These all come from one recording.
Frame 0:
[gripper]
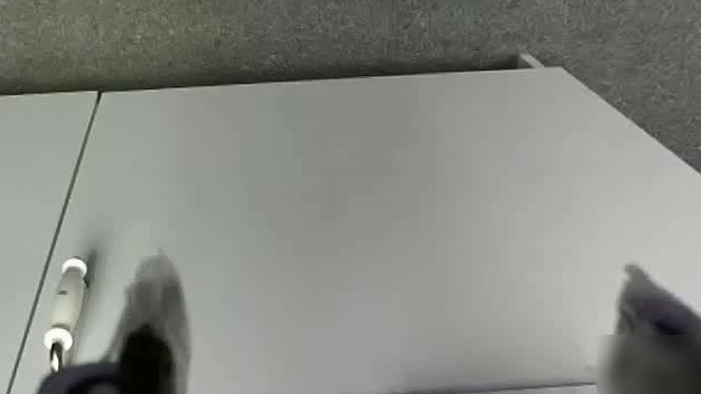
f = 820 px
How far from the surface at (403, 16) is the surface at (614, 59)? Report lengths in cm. 29.8 centimetres
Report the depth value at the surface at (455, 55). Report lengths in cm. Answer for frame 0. 113.7 centimetres
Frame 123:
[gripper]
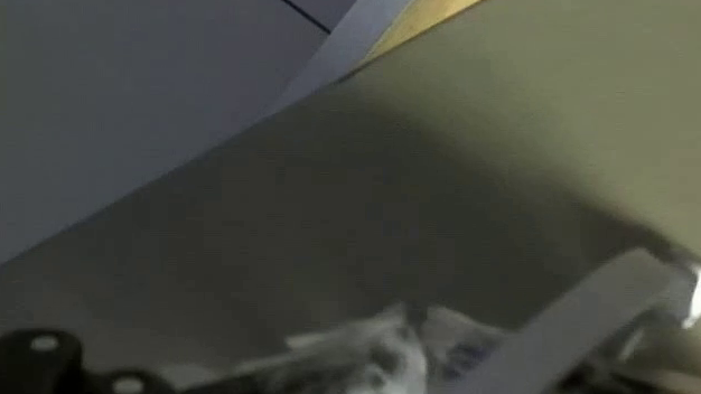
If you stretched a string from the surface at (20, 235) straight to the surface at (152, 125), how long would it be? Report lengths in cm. 11.0 centimetres
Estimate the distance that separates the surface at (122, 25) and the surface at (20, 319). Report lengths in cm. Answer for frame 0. 59.9 centimetres
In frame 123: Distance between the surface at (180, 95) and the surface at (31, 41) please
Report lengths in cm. 13.0 centimetres
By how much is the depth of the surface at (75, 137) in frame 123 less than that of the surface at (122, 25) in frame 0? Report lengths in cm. 54.8 centimetres
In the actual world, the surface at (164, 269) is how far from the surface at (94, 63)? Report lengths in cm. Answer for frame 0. 55.0 centimetres
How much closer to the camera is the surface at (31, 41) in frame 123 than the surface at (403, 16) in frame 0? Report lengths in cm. 58.0 centimetres
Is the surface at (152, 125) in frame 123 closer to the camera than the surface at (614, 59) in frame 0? Yes
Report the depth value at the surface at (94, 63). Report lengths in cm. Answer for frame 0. 105.0 centimetres
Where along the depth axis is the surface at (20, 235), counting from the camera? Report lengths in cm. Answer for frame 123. 48.3 centimetres
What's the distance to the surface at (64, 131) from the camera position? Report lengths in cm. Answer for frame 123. 49.3 centimetres
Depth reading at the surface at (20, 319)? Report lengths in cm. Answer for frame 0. 52.5 centimetres
